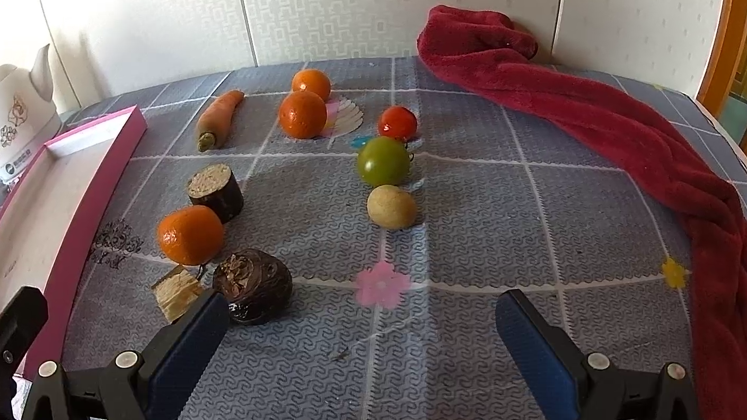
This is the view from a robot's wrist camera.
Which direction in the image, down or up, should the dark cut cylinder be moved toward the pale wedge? Down
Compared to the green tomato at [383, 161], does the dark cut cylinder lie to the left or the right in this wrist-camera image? Left
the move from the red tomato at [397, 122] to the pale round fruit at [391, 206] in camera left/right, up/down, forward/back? 0.4 in to the left; 2.4 in down; 2.3 in back
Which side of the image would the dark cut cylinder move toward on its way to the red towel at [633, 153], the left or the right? Right
